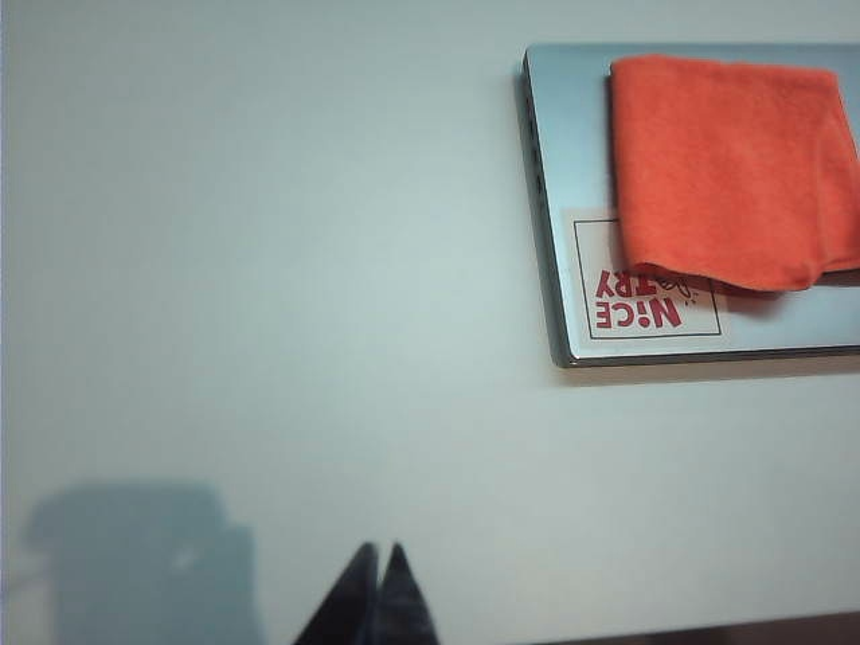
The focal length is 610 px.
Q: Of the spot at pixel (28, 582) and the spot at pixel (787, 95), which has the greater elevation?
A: It's the spot at pixel (787, 95).
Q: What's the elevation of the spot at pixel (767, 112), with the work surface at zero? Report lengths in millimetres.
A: Its height is 40 millimetres.
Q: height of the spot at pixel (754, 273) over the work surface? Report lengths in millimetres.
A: Its height is 38 millimetres.
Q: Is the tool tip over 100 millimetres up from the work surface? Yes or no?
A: Yes
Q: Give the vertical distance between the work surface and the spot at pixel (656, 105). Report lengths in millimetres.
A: It's 40 millimetres up.
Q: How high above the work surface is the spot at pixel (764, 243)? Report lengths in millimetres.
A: Its height is 38 millimetres.
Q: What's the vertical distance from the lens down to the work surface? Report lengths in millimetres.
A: It's 337 millimetres up.
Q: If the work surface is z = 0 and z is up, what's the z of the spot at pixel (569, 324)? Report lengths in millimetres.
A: Its height is 20 millimetres.
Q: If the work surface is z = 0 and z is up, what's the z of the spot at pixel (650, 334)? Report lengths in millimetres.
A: Its height is 19 millimetres.
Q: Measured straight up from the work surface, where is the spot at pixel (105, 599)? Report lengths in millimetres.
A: It's 0 millimetres up.
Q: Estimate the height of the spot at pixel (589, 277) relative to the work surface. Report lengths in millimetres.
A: It's 20 millimetres up.
